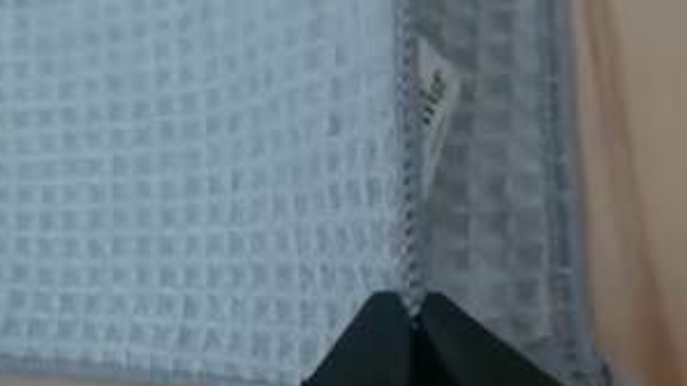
- the spot at 503,253 range from camera: 148 millimeters.
- depth reading for the small white label at pixel 438,88: 159 millimeters.
- sensor-to-spot at 357,297 distance: 152 millimeters.
- spatial distance the small white label at pixel 438,88 to the spot at 357,297: 47 millimeters.
